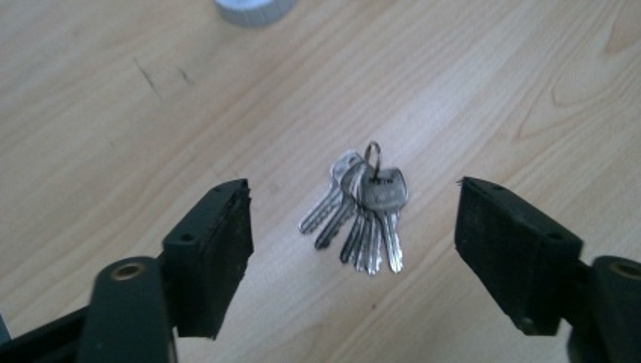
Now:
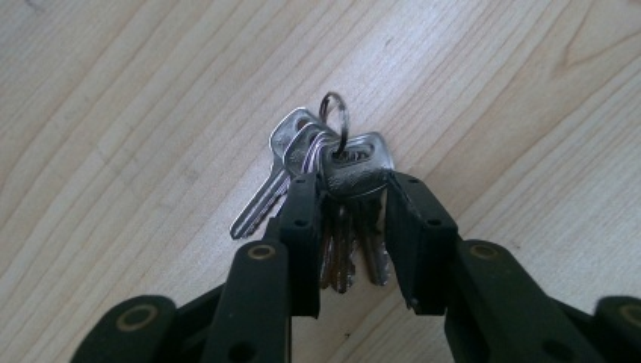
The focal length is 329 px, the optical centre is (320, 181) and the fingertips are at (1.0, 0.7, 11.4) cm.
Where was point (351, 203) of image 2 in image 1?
[379, 211]
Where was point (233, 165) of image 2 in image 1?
[304, 184]
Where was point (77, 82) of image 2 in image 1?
[207, 126]
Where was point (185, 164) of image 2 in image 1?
[271, 181]
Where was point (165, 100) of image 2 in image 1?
[263, 140]
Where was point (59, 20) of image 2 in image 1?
[203, 89]
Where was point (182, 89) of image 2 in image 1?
[275, 135]
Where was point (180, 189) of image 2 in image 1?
[266, 198]
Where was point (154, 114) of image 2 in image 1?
[255, 148]
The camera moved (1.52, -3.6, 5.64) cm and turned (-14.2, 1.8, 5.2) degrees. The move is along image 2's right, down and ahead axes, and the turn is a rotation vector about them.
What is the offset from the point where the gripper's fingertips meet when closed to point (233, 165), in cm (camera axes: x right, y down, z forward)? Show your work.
Same point in image 1: (304, 184)
Lens distortion: small
Corrected for the turn = (304, 184) rotated by (14.2, -1.8, -5.2) degrees = (290, 103)
Disparity in y = 103 - 165 = -62 px
Pixels from centre = 103 - 181 = -78 px
Depth = (focal length · move down - pixels from centre · move ahead) / disparity = (329 · (-3.6) - (-78) · 5.64) / (-62) = (-1184.4 - (-439.92)) / (-62) = -744.48 / (-62) = 12.0 cm
Right of the camera = (x - centre x) · depth / focal length = (233 - 320) · 12.0 / 329 = -3.2 cm
Down from the camera = (y - centre y) · depth / focal length = (165 - 181) · 12.0 / 329 = -0.6 cm
From the fingertips = (right, down, depth) - fingertips = (-3.2, -0.6, 12.0) - (1.0, 0.7, 11.4) = (-4.2, -1.3, 0.6) cm
Would closing now pinch that exact spot? maybe
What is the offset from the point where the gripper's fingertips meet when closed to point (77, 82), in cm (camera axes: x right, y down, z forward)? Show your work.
Same point in image 1: (207, 126)
Lens distortion: small
Corrected for the turn = (207, 126) rotated by (14.2, -1.8, -5.2) degrees = (178, 48)
Disparity in x = 178 - 77 = 101 px
Pixels from centre = 178 - 320 = -142 px
Depth = (focal length · move right - pixels from centre · move ahead) / disparity = (329 · 1.52 - (-142) · 5.64) / 101 = (500.08 - (-800.88)) / 101 = 1300.96 / 101 = 12.9 cm
Right of the camera = (x - centre x) · depth / focal length = (77 - 320) · 12.9 / 329 = -9.5 cm
Down from the camera = (y - centre y) · depth / focal length = (82 - 181) · 12.9 / 329 = -3.9 cm
From the fingertips = (right, down, depth) - fingertips = (-9.5, -3.9, 12.9) - (1.0, 0.7, 11.4) = (-10.5, -4.6, 1.5) cm
Would closing now pinch that exact spot? no
